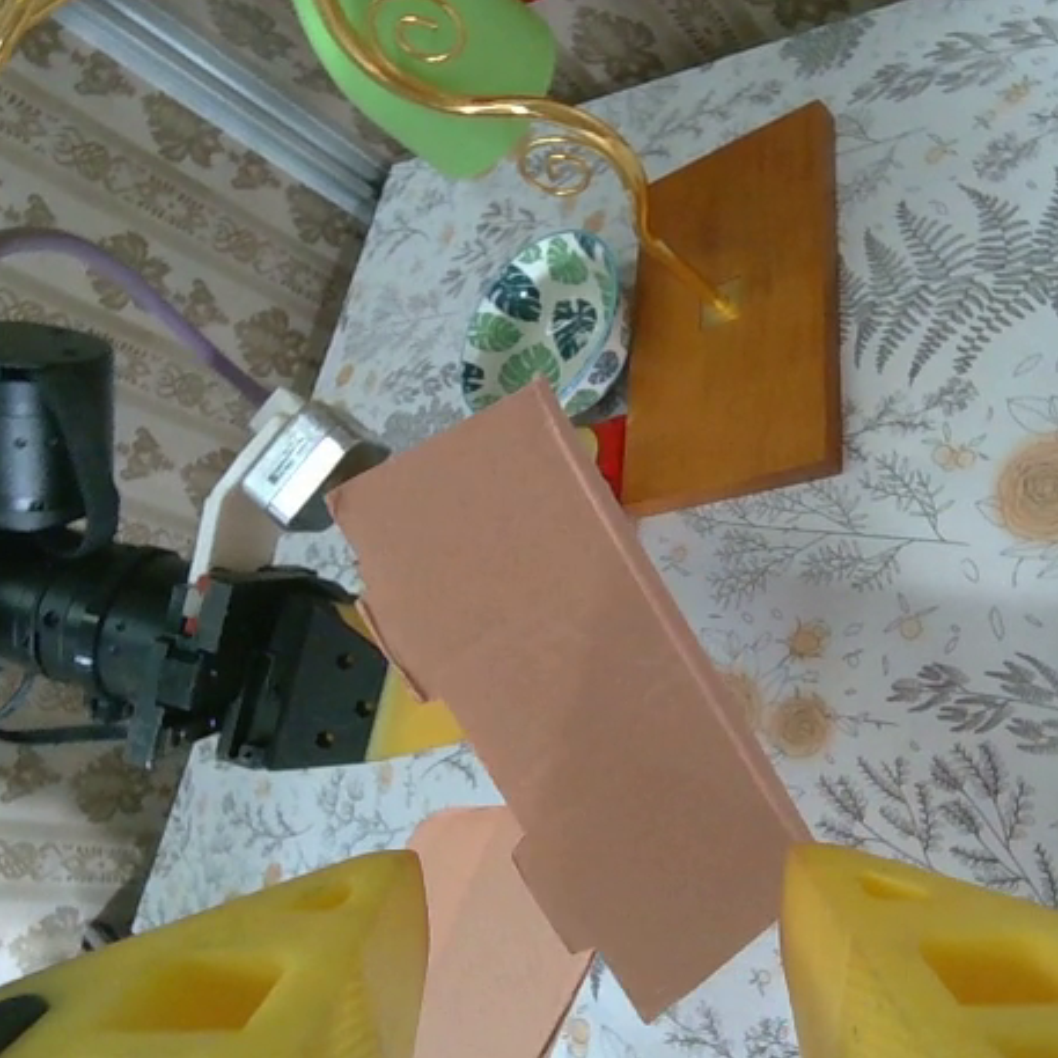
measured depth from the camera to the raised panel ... 149 millimetres
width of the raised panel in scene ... 41 millimetres
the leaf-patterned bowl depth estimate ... 569 millimetres
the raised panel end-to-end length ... 99 millimetres
